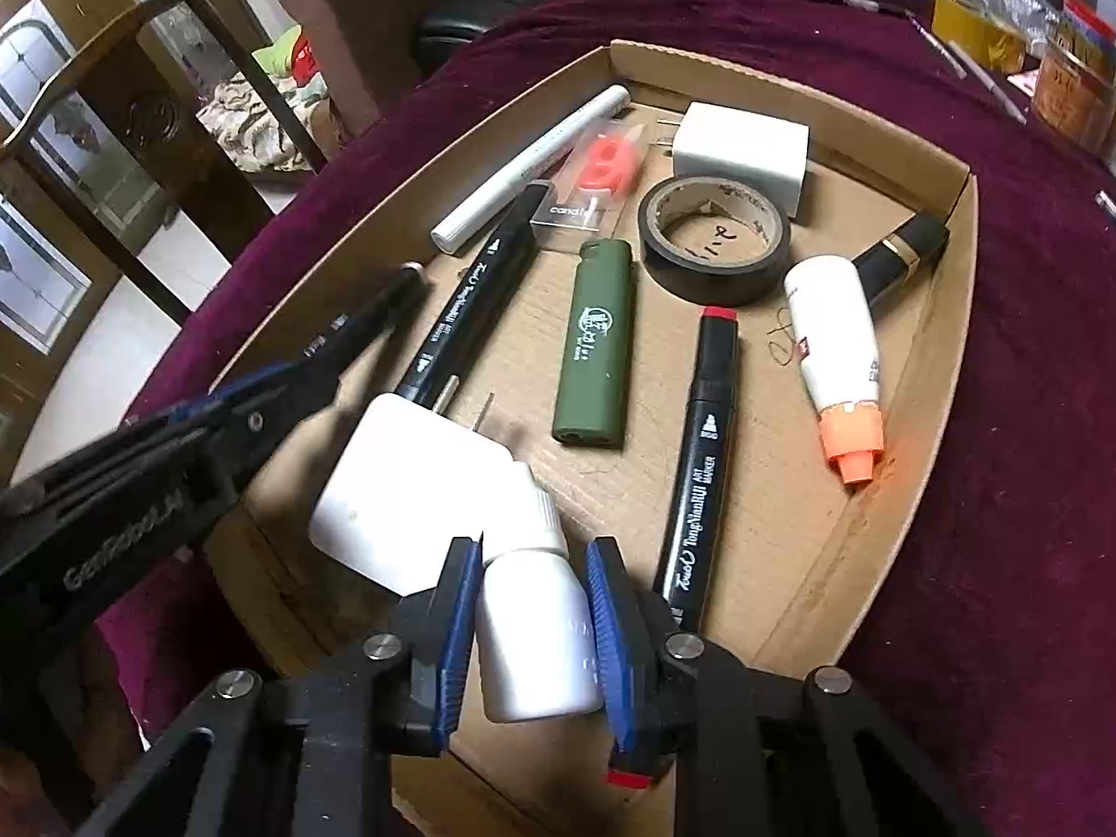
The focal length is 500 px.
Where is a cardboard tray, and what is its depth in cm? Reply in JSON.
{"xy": [952, 347], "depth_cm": 10.6}
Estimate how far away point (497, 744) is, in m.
0.12
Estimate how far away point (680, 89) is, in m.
0.21
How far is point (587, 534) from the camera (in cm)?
14.3
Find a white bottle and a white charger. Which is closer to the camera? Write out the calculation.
White bottle: at (537, 629), depth ≈ 9.4 cm
White charger: at (411, 492), depth ≈ 12.8 cm
Depths: 9.4 < 12.8
Answer: white bottle
